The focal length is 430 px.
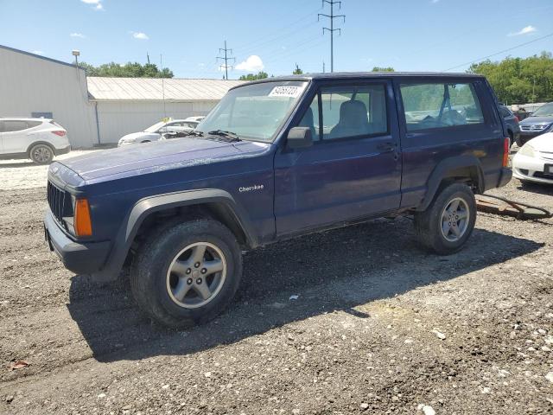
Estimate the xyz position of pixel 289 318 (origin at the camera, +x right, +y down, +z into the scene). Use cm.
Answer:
(11, 92, 356)

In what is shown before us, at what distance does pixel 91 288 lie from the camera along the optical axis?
4.18 m

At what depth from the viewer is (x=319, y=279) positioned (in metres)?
4.37

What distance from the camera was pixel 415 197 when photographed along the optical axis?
466 cm

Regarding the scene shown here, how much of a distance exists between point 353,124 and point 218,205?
1.67 m

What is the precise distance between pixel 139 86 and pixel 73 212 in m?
30.6

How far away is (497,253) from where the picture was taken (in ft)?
16.6

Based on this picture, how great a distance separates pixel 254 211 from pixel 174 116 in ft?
92.1

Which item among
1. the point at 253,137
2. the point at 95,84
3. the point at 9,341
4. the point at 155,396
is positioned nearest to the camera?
the point at 155,396

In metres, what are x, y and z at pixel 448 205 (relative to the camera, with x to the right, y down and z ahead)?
(1.97, -0.02, 4.92)

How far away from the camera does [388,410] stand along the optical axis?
2.48 metres

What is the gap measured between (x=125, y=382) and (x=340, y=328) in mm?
1600

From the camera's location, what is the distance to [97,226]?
3.07 m

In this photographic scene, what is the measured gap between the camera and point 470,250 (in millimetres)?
5184

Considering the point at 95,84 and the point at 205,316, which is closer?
the point at 205,316

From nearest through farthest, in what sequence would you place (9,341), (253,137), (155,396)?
(155,396) < (9,341) < (253,137)

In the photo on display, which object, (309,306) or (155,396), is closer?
(155,396)

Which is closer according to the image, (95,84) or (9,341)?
(9,341)

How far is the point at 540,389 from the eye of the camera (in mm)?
2641

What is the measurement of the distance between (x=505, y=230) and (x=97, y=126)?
85.1ft

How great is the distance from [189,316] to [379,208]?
7.23 feet

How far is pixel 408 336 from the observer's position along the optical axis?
324 cm

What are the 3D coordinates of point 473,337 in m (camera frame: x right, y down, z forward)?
(1.48, 0.98, 3.24)
